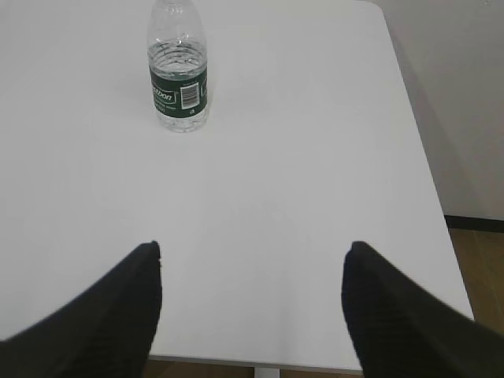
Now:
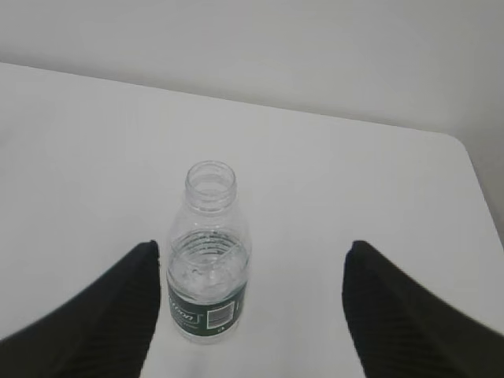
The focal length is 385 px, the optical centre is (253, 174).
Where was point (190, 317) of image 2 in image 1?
[169, 97]
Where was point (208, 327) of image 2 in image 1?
[182, 107]
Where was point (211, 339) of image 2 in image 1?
[186, 123]
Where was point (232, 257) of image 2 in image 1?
[194, 44]
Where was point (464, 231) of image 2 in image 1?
[373, 64]
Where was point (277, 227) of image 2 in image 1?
[231, 65]
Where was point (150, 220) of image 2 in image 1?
[129, 62]
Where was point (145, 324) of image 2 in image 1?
on the gripper
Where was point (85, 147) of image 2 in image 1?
[66, 15]
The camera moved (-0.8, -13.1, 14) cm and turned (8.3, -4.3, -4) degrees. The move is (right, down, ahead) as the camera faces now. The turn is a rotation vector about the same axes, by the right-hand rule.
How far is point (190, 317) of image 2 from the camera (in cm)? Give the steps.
Match in image 1: (169, 97)
Lens distortion: small
With the camera's turn undone = (169, 97) rotated by (-8.3, 4.3, 4) degrees = (204, 150)
Shift in y = 150 − 317 = -167 px
Pixels from centre = 150 − 174 = -24 px
Depth = (focal length × move down − pixels from centre × move ahead) / shift = (385 × (-13.1) − (-24) × 14) / (-167) = (-5043.5 − (-336)) / (-167) = -4707.5 / (-167) = 28.2 cm
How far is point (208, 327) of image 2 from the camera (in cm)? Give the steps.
Match in image 1: (182, 107)
Lens distortion: small
With the camera's turn undone = (182, 107) rotated by (-8.3, 4.3, 4) degrees = (215, 160)
Shift in y = 160 − 327 = -167 px
Pixels from centre = 160 − 174 = -14 px
Depth = (focal length × move down − pixels from centre × move ahead) / shift = (385 × (-13.1) − (-14) × 14) / (-167) = (-5043.5 − (-196)) / (-167) = -4847.5 / (-167) = 29.0 cm
